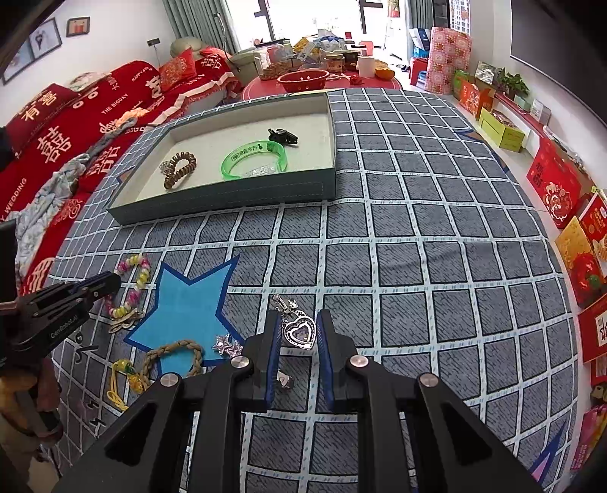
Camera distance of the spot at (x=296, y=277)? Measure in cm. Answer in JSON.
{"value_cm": 16.9}

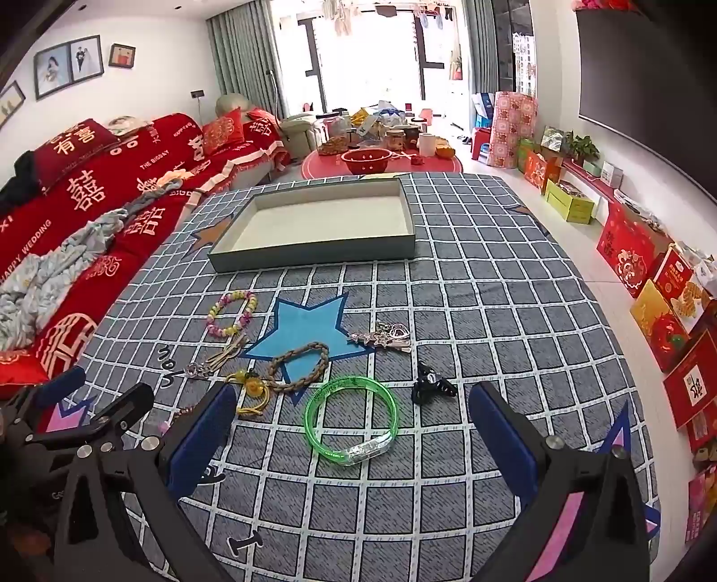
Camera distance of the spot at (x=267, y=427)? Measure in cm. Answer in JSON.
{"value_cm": 21.0}

